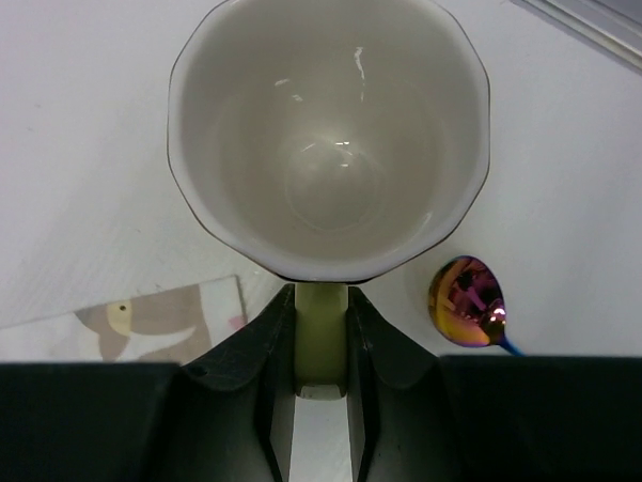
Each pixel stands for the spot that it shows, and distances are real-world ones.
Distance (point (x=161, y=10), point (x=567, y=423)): 26.0 cm
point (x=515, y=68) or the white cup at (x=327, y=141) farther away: point (x=515, y=68)
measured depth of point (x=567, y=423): 3.0 cm
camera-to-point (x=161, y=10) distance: 22.5 cm
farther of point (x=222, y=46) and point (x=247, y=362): point (x=222, y=46)
